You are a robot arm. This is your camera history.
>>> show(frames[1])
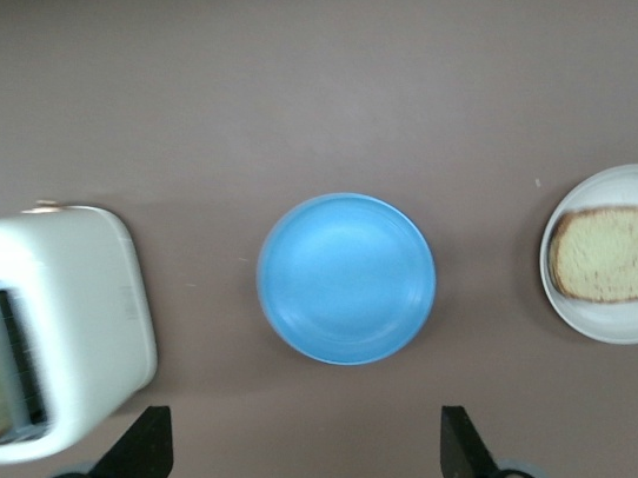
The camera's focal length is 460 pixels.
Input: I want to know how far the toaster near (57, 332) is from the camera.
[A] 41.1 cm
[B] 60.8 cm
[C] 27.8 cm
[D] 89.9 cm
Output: A
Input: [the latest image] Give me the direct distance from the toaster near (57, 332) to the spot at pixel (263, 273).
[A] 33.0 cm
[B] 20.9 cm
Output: B
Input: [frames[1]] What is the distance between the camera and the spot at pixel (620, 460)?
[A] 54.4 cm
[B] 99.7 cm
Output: A
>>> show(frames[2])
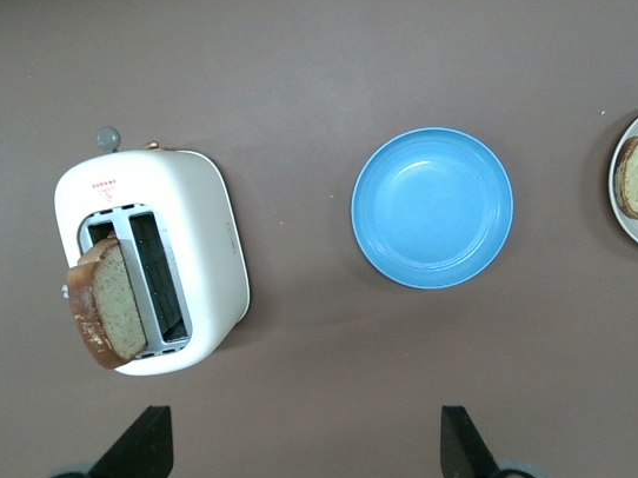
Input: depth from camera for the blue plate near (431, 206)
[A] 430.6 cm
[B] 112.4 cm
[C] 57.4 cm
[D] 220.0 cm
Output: C
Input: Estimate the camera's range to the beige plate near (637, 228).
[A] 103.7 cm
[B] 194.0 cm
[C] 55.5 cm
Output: C
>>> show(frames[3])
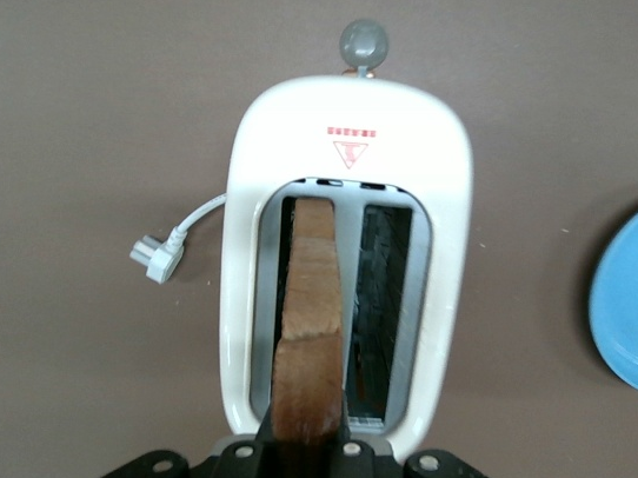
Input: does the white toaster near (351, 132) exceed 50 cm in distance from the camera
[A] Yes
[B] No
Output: B
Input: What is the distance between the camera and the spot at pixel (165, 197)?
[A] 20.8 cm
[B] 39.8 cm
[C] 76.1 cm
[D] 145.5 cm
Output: B
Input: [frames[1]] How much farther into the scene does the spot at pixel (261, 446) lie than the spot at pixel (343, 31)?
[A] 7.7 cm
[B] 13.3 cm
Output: A
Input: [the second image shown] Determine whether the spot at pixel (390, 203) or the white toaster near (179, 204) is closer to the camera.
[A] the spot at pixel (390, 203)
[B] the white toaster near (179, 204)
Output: B
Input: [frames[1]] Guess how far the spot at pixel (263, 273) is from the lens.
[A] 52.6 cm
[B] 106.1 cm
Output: A
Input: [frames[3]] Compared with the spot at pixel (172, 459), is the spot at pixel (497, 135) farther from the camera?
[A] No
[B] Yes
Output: B
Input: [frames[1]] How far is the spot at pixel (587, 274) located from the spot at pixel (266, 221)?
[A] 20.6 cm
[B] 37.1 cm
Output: B
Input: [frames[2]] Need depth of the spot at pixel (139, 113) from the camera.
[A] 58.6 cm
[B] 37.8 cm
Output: A
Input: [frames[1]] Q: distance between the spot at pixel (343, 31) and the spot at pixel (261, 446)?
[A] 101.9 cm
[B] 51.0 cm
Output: B
